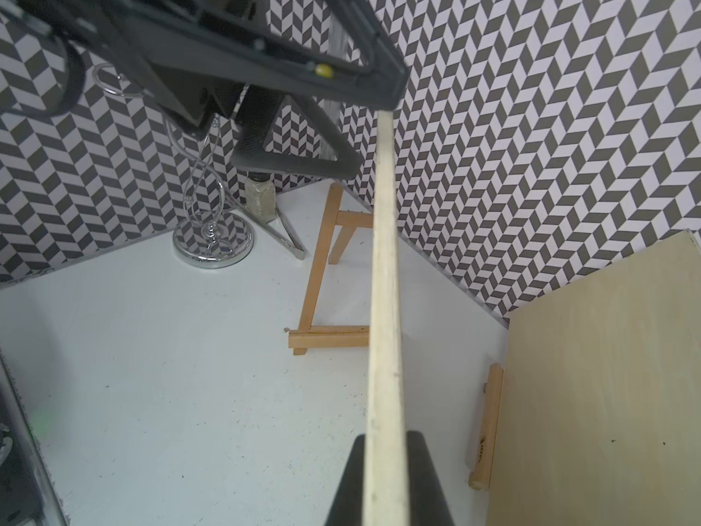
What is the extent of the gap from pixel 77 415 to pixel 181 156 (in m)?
0.461

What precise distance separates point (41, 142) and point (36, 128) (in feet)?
0.064

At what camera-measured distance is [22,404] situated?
43.0 cm

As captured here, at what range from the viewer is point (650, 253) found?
1.392 ft

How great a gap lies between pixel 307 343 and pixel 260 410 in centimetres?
11.9

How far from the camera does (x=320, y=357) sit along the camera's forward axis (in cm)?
55.6

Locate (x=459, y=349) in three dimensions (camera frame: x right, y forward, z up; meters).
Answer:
(0.226, 0.629, -0.166)

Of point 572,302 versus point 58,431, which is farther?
point 572,302

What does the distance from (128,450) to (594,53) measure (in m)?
0.798

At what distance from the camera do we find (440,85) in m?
0.584

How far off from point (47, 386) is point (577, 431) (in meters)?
0.702

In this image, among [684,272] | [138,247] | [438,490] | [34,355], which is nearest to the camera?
[438,490]

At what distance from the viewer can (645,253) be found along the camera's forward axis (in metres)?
0.432

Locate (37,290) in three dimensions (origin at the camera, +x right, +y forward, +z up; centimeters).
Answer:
(-53.7, 54.4, -4.4)

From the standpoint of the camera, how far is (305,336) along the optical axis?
52.1 centimetres

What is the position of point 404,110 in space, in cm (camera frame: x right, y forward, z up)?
(11.7, 66.4, 29.9)

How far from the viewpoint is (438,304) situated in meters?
0.686

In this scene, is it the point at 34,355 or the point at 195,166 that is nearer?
the point at 34,355

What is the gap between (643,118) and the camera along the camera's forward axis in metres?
0.411

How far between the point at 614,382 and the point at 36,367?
2.542 feet

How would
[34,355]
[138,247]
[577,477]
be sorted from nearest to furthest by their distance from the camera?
[577,477], [34,355], [138,247]

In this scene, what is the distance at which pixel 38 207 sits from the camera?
541 mm
